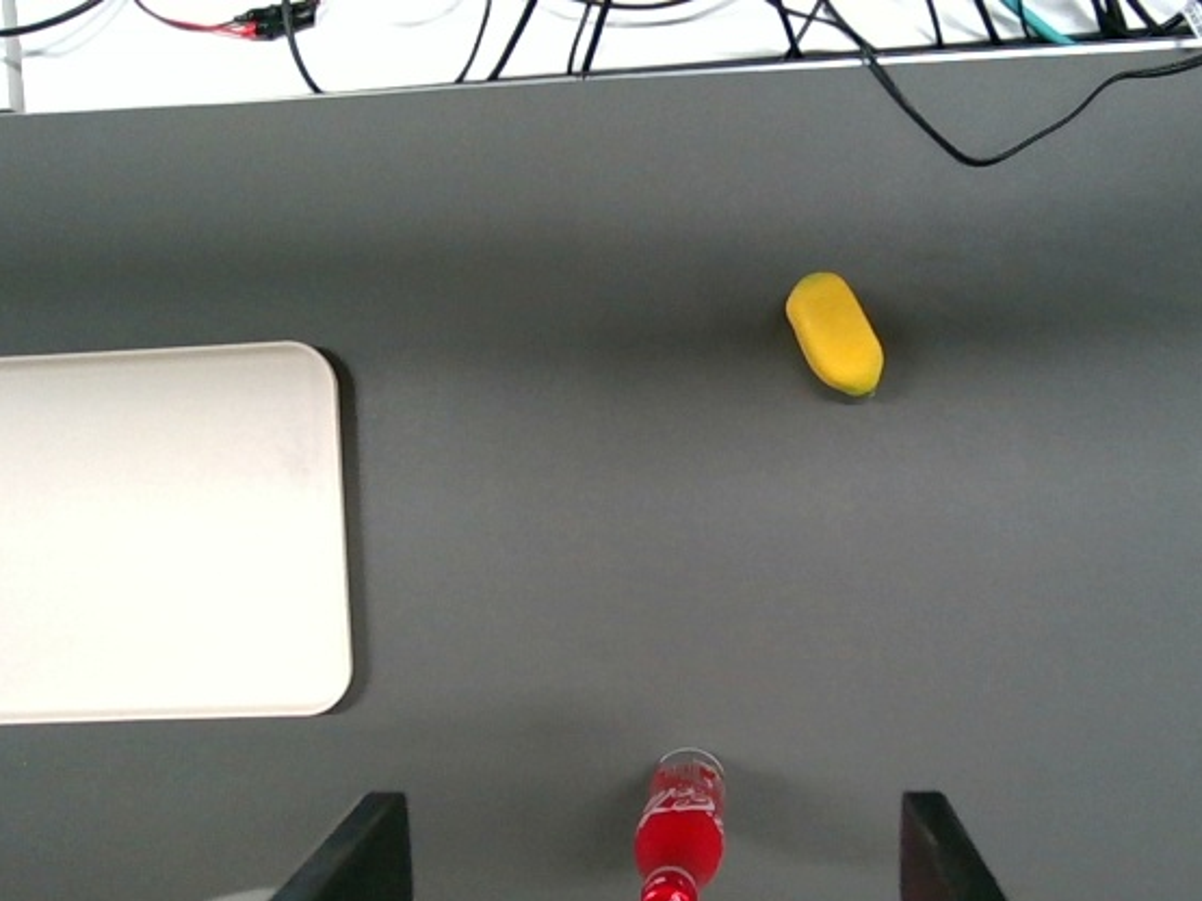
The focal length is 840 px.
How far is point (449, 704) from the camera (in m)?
0.603
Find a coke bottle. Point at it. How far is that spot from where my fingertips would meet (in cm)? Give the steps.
Where the fingertips would meet: at (646, 807), depth ≈ 15.5 cm
Coke bottle: at (681, 821), depth ≈ 47.7 cm
Forward = object depth - fingertip depth = 47.7 - 15.5 = 32.2 cm
Right of the fingertips ≈ -0.1 cm
Down from the fingertips ≈ 11.9 cm
Straight-line distance = √(forward² + right² + down²) = √(32.2² + (-0.1)² + 11.9²) = 34.3 cm
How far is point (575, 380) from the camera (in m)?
0.594
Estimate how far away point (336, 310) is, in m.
0.600
